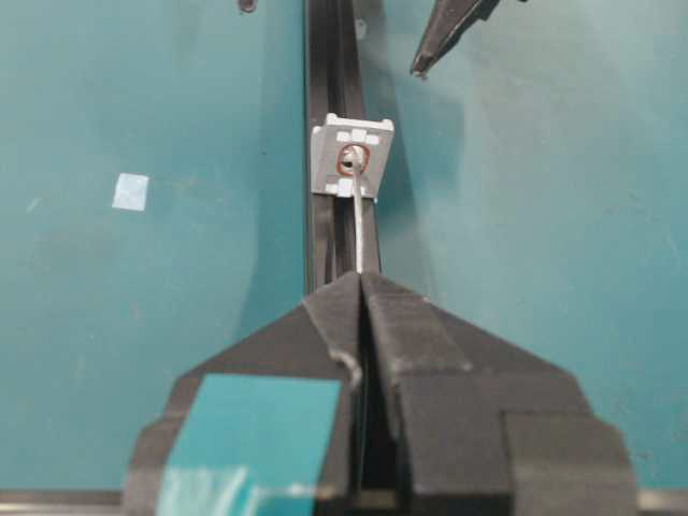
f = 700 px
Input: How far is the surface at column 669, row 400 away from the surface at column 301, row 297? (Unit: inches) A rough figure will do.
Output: 5in
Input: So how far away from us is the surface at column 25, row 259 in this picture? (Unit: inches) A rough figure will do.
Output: 9in
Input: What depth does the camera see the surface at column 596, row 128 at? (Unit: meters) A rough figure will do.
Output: 0.33m
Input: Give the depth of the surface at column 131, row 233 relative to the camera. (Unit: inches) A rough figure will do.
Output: 9in
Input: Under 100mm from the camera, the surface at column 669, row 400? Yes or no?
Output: no
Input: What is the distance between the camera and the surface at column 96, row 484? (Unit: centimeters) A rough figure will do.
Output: 18cm
